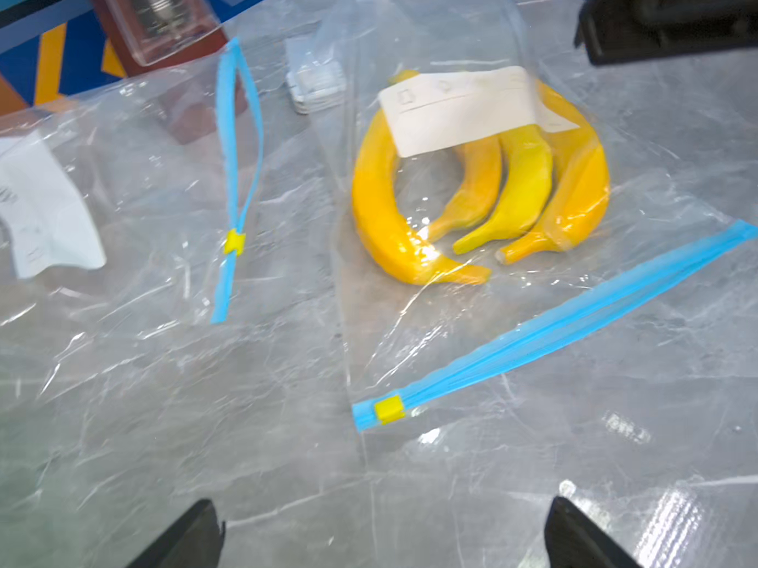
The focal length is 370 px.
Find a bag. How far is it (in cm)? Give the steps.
Pixel: (56, 234)
Edges: (11, 116), (95, 377)
Apparent size = √((95 − 11)² + (377 − 116)²) = 274 px
Physical size ≈ 18.9 cm
Depth = focal length × physical size ÷ apparent size = 370 × 18.9 ÷ 274 = 25.5 cm
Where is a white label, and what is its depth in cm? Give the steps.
Pixel: (23, 184)
Edges: (0, 138), (64, 265)
Apparent size = √((64 − 0)² + (265 − 138)²) = 142 px
Physical size ≈ 9.7 cm
Depth = focal length × physical size ÷ apparent size = 370 × 9.7 ÷ 142 = 25.3 cm
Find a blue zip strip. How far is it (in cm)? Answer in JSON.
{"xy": [594, 310], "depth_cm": 24.5}
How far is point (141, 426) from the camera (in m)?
0.229
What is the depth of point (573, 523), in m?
0.082
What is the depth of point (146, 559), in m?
0.073
